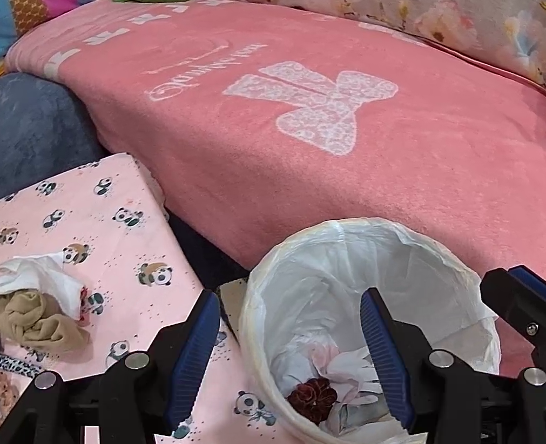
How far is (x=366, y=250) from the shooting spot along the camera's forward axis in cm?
37.2

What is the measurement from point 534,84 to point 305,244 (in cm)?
81.8

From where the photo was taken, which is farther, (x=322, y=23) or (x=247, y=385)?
(x=322, y=23)

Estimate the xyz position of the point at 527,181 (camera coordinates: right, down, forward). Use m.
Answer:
(0.377, -0.058, 0.385)

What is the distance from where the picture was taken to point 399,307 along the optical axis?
405 millimetres

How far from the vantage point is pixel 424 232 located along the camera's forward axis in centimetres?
33.6

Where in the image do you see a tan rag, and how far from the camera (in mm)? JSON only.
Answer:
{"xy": [39, 324], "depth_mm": 210}

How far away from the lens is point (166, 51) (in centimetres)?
56.5

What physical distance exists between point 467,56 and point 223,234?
780 mm

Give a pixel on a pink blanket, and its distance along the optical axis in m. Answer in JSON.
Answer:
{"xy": [392, 160], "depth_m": 0.389}

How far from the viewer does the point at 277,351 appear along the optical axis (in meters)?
0.447

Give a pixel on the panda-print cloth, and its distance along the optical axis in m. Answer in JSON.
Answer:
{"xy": [155, 235], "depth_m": 0.338}

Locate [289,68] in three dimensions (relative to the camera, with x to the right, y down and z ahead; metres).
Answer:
(0.026, -0.266, 0.535)

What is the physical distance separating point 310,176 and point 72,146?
58.1 centimetres

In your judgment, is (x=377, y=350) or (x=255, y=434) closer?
(x=377, y=350)

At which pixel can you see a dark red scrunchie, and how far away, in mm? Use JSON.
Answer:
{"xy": [312, 397], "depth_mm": 404}

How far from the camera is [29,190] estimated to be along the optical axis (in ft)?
1.210

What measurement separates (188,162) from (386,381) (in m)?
0.436

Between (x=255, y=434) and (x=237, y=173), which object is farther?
(x=237, y=173)

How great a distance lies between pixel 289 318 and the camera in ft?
1.403

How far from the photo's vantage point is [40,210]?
345 millimetres

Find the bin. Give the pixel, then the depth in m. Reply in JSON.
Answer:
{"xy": [263, 322], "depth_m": 0.271}
